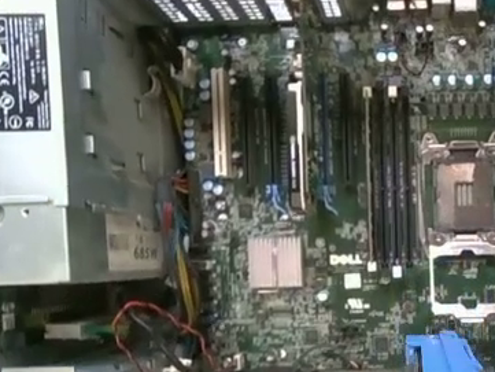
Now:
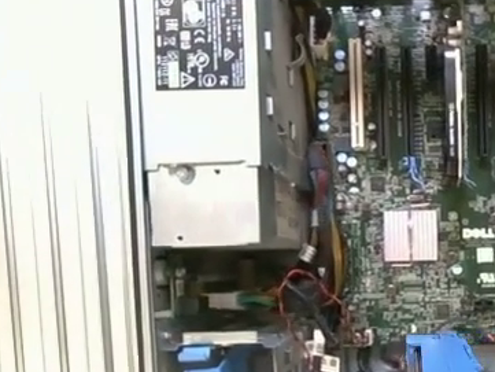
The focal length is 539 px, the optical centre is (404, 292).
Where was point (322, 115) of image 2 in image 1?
[188, 144]
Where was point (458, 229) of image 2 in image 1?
[325, 256]
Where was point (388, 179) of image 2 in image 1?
[256, 206]
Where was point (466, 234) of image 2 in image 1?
[334, 260]
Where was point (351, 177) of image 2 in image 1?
[219, 204]
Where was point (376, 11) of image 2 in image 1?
[242, 40]
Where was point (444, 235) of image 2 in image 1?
[312, 261]
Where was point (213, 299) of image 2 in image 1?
[53, 331]
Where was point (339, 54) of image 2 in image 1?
[204, 83]
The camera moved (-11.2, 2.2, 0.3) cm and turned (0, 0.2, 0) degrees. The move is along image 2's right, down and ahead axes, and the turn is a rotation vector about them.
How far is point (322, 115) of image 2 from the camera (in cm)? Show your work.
In image 1: (188, 144)
Lens distortion: small
Corrected for the turn = (188, 144) rotated by (0, -0.2, 0) degrees = (186, 144)
Shift in x = 186 − 322 = -136 px
Pixels from centre = 186 − 404 = -218 px
Depth = (focal length × move right − pixels from centre × move ahead) / shift = (539 × (-11.2) − (-218) × 0.3) / (-136) = (-6036.8 − (-65.4)) / (-136) = -5971.4 / (-136) = 43.9 cm
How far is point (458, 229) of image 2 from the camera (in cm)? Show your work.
In image 1: (325, 256)
Lens distortion: small
Corrected for the turn = (325, 256) rotated by (0, -0.2, 0) degrees = (323, 256)
Shift in x = 323 − 458 = -135 px
Pixels from centre = 323 − 404 = -81 px
Depth = (focal length × move right − pixels from centre × move ahead) / shift = (539 × (-11.2) − (-81) × 0.3) / (-135) = (-6036.8 − (-24.3)) / (-135) = -6012.5 / (-135) = 44.5 cm
